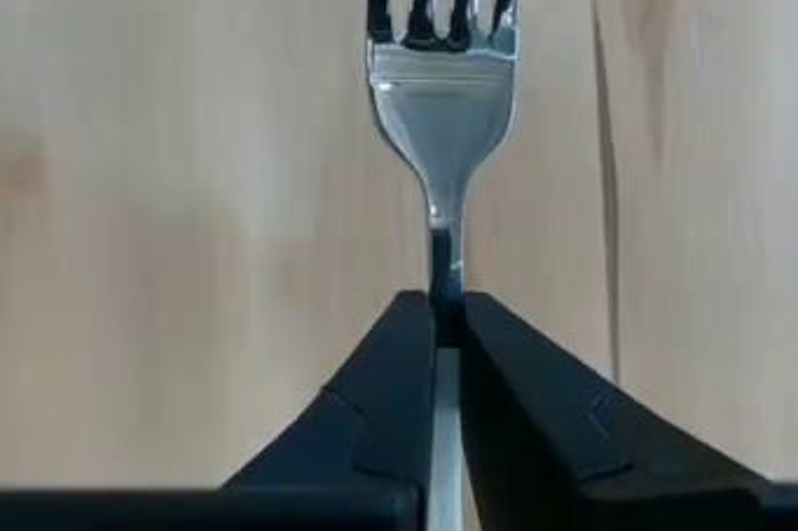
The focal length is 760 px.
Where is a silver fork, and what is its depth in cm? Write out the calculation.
Location: (441, 71)
Edges: (367, 61), (512, 67)
Size in the image = sqrt((512 - 367)^2 + (67 - 61)^2) = 145 px
Real size ≈ 2.0 cm
Distance = focal length * real size / size in the image = 760 * 2.0 / 145 = 10.5 cm
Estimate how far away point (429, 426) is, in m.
0.069
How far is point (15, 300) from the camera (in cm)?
17.5
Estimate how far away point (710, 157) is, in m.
0.185
